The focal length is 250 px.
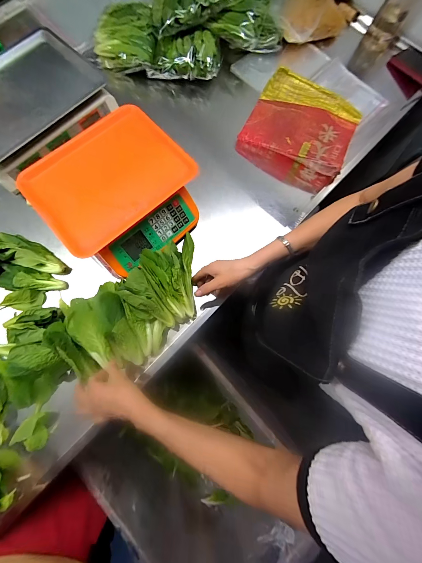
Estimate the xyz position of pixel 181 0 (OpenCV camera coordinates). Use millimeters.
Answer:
(-76, -696, 561)

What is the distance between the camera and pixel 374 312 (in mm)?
232

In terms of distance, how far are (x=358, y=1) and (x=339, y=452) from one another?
120.2 cm

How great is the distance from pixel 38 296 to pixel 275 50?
0.940 m

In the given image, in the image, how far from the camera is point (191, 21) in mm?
583

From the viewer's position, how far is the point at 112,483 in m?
0.663

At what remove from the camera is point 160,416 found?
38.2 cm

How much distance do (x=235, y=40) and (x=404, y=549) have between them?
3.090ft

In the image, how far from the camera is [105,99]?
546 millimetres

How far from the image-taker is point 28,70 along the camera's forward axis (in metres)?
0.521

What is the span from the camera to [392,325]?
0.698 ft

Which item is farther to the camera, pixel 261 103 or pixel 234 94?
pixel 234 94

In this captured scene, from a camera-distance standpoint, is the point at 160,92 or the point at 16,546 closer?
the point at 16,546

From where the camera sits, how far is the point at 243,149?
2.190ft

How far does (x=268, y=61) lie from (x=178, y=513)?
139.9 centimetres

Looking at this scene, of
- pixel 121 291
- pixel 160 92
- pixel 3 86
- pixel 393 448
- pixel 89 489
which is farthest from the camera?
pixel 160 92

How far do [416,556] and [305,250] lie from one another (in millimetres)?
370

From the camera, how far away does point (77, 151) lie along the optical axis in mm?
472

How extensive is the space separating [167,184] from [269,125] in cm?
37.2

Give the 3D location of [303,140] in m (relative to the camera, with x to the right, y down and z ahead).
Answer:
(0.243, -0.381, 0.657)

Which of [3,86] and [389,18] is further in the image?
[389,18]

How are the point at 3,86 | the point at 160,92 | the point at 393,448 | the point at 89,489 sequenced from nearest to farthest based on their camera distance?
the point at 393,448, the point at 3,86, the point at 89,489, the point at 160,92

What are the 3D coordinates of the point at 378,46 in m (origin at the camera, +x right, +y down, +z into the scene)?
(0.499, -0.711, 0.738)
